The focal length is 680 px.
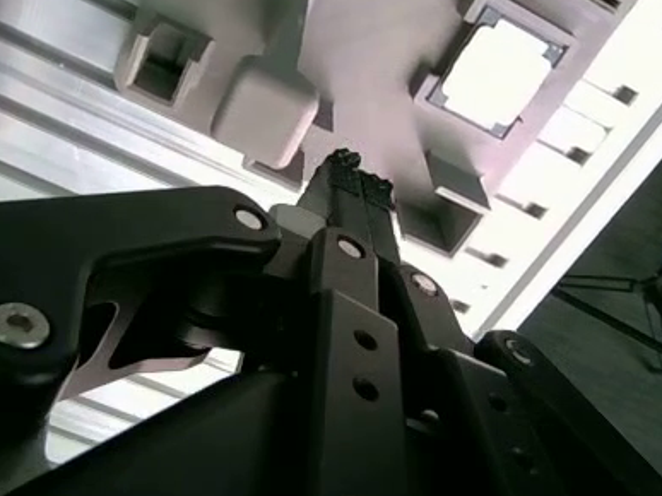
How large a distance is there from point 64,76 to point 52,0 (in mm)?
40

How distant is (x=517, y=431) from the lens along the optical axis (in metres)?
0.090

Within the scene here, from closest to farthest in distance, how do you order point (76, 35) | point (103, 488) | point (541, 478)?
point (103, 488) < point (541, 478) < point (76, 35)

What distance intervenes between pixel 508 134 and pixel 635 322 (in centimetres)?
119.4

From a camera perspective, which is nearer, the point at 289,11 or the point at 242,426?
the point at 242,426

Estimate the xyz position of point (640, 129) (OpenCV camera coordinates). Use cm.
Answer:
(17.0, -6.6, 38.1)

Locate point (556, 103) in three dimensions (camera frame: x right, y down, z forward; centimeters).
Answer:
(11.9, -7.7, 36.5)

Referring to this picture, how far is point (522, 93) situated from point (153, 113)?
7.74 inches

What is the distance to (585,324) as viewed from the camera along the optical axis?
1.508 metres

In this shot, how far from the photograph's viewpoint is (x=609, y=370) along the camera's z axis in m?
1.572

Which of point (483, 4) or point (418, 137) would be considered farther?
point (418, 137)

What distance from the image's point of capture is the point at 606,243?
55.82 inches

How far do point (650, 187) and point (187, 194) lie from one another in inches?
55.00

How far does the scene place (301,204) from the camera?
0.156 m

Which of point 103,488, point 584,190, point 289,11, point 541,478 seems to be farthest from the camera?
point 584,190

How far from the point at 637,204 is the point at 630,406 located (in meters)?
0.536

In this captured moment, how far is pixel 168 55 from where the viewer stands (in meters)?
0.338

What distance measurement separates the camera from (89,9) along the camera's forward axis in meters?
0.341

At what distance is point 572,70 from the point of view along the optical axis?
0.355m

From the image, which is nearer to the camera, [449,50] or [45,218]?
[45,218]

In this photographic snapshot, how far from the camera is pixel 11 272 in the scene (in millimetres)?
78

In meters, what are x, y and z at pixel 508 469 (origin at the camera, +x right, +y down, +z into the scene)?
(0.021, 0.026, 0.082)

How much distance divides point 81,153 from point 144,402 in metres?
0.195
